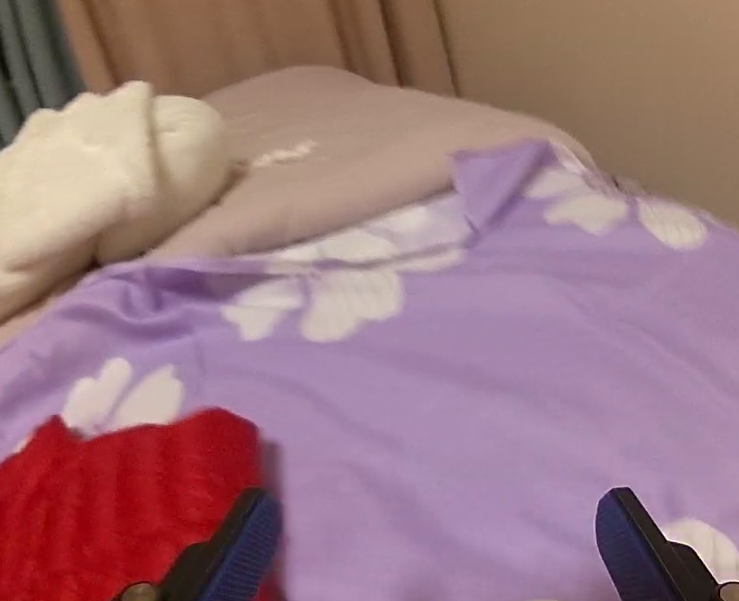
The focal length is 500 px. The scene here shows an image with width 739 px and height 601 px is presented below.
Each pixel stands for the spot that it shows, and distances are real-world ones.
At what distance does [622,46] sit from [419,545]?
865mm

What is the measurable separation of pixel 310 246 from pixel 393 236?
77 millimetres

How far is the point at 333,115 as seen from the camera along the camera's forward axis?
0.719 m

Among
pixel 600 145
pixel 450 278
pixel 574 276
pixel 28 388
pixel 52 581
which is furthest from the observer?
pixel 600 145

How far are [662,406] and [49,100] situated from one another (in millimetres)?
1289

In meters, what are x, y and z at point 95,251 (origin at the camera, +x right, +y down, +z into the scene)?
(-0.296, -0.060, 0.488)

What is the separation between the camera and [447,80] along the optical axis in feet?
4.155

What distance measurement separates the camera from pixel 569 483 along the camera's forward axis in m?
0.208

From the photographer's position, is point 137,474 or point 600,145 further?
point 600,145

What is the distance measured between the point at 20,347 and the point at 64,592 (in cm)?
32.7

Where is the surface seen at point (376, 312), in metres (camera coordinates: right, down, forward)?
(0.005, 0.009, 0.373)

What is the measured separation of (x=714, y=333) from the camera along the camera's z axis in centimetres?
24.5

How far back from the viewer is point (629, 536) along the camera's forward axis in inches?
3.15

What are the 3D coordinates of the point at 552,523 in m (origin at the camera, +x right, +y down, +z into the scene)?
(0.078, 0.097, 0.194)

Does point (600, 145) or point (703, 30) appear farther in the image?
point (600, 145)

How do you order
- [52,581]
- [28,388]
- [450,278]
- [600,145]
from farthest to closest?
1. [600,145]
2. [28,388]
3. [450,278]
4. [52,581]

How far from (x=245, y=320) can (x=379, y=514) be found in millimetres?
241

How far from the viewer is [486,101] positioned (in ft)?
3.935

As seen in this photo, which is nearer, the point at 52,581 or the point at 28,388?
the point at 52,581

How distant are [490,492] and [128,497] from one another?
198 millimetres

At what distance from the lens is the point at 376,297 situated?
389 mm

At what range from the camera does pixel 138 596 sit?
0.223 ft

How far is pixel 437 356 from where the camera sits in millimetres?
311
